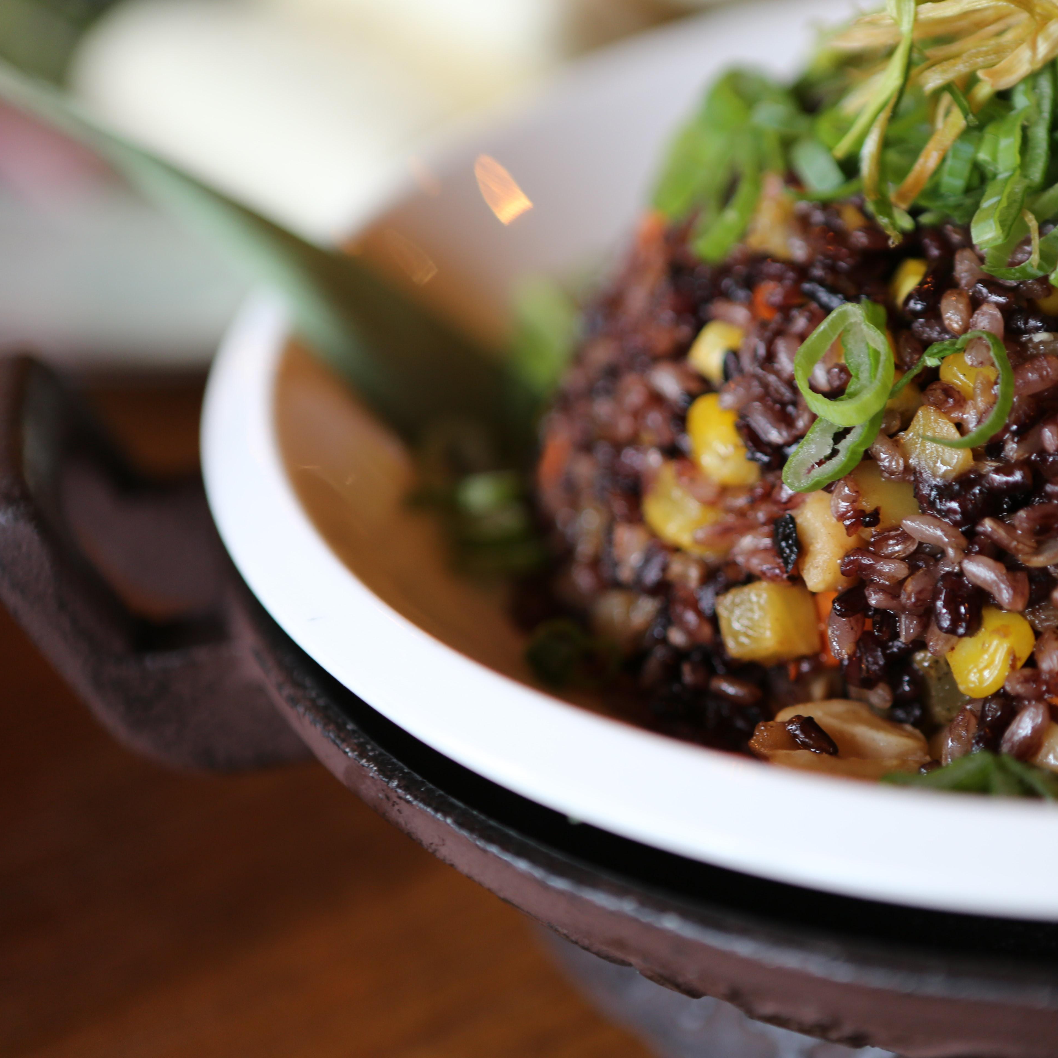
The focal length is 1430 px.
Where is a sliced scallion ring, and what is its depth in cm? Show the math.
Position in the image: (857, 359)
Opposite edges: (796, 490), (857, 302)
Span in pixels = sqrt((857 - 796)^2 + (490 - 302)^2) = 198 px
Actual span ≈ 2.0 cm
Distance = focal length * actual span / span in pixels = 1430 * 2.0 / 198 = 14.4 cm
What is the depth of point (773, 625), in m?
0.15
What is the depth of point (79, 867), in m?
0.20
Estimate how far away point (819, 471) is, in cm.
14.3
